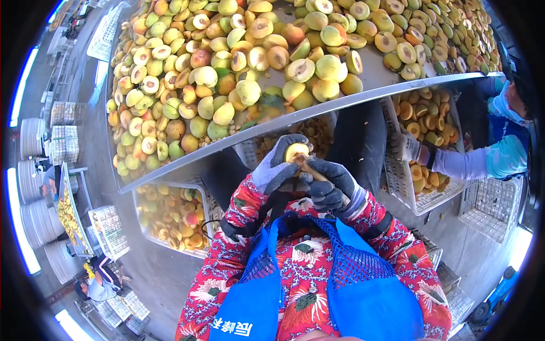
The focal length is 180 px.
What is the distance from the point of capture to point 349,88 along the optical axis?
1.165 ft

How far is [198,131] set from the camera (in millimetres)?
426

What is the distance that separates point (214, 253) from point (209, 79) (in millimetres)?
402

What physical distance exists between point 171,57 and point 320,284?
64.2cm

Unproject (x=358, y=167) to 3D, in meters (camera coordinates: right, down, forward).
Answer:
(0.212, 0.009, 0.409)

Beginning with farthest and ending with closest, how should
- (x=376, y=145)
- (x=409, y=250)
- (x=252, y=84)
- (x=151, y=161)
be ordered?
(x=151, y=161), (x=376, y=145), (x=252, y=84), (x=409, y=250)

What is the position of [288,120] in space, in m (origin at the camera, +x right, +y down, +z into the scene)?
(0.029, -0.091, 0.362)

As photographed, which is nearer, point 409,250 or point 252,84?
point 409,250

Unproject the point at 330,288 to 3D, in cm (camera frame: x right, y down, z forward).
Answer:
(7.4, 16.8, 18.2)

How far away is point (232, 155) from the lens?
0.553 meters

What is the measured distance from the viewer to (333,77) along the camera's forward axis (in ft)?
1.064

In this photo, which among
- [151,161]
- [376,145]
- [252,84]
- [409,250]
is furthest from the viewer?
[151,161]

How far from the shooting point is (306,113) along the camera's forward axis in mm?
357

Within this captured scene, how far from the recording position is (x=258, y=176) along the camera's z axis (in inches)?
12.47

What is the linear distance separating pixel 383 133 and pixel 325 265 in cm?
37.1

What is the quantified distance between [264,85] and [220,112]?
131mm

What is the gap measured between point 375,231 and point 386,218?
3.3 centimetres

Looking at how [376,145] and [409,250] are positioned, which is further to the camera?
[376,145]

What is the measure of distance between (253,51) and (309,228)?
43.4 centimetres

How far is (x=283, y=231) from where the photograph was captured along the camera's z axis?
373mm

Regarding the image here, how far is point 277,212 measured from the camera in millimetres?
463

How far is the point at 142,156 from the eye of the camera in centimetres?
44.6

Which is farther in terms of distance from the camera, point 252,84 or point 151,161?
point 151,161
